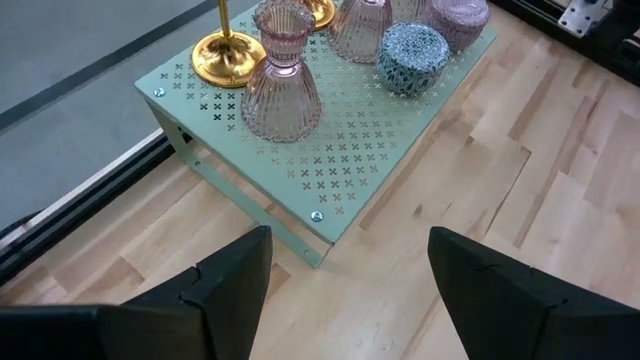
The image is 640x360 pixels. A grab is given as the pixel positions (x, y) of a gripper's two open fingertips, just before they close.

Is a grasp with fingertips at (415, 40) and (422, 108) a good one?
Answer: Yes

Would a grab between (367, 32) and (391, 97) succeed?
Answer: No

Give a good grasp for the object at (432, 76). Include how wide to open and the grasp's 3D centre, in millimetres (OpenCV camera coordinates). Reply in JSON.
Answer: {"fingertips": [[359, 64], [446, 70]], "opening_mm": 87, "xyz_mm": [78, -111, 310]}

